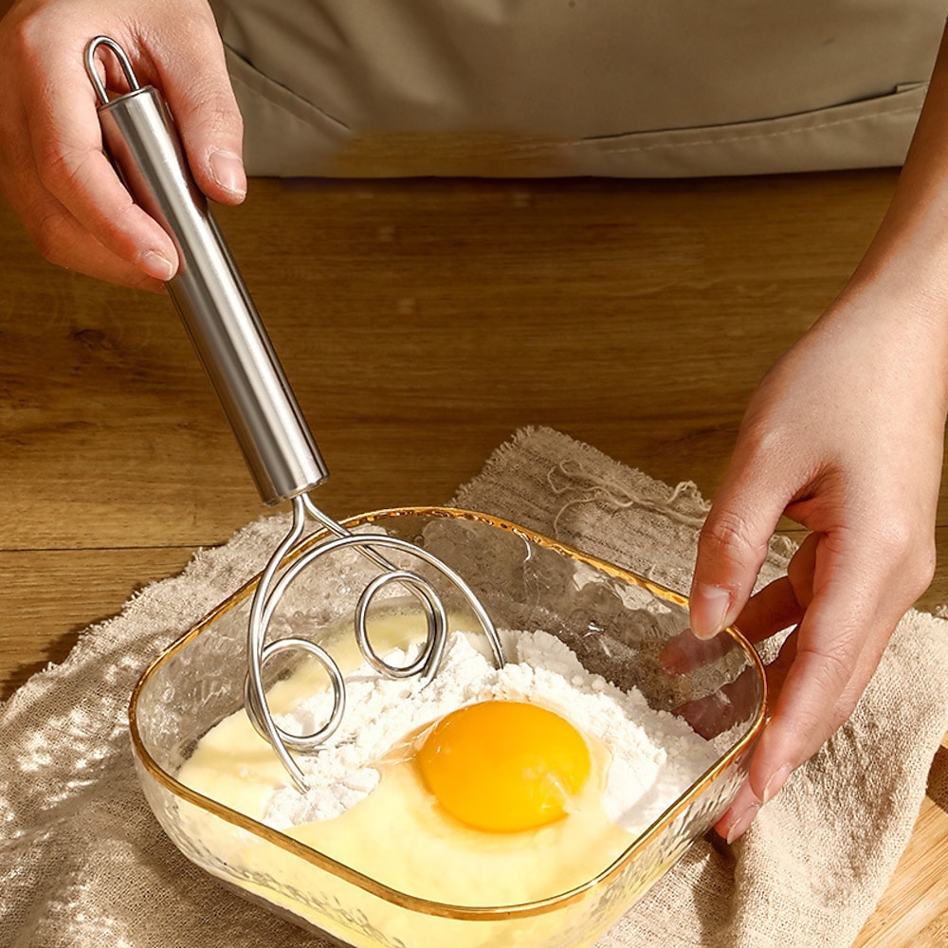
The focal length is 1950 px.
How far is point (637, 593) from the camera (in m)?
0.605
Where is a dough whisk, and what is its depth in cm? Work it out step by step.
Position in the image: (256, 411)
Edges: (102, 36), (341, 719)
Span in pixels = √((341 − 102)² + (719 − 36)²) = 724 px
Real span ≈ 20.5 cm
Distance from the camera = focal length × real span / span in pixels = 1950 × 20.5 / 724 = 55.2 cm
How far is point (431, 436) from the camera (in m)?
0.753
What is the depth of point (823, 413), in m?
0.580
